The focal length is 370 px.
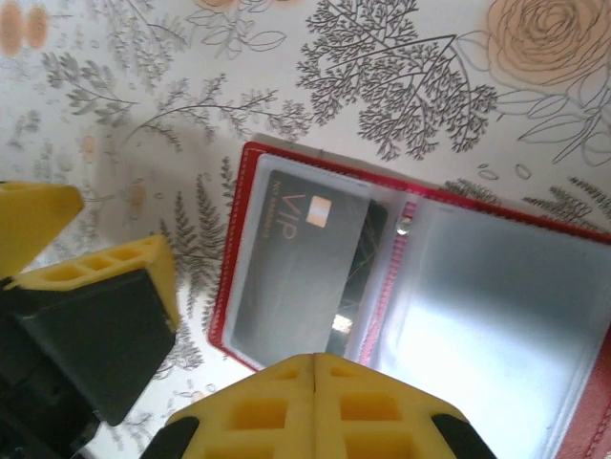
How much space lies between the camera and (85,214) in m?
0.249

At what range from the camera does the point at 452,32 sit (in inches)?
5.05

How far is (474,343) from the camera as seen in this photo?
132mm

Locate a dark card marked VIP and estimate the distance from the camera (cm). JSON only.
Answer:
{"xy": [297, 259], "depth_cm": 16.6}

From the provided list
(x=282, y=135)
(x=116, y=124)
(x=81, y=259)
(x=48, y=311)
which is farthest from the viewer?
(x=116, y=124)

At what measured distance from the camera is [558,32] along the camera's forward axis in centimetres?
11.4

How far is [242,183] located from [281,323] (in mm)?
69

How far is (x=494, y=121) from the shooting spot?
0.406 feet

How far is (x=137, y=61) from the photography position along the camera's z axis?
8.34 inches

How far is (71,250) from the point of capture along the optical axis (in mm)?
261

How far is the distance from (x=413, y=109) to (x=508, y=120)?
0.105 ft

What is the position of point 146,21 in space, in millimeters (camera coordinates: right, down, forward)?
(-90, -116, 206)

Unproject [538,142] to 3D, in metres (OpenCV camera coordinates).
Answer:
(0.074, -0.027, 0.118)

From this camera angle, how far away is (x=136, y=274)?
0.126 metres

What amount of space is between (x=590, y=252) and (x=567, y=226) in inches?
0.40

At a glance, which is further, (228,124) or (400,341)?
(228,124)

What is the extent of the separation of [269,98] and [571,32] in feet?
0.369

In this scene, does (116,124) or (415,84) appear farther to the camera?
(116,124)
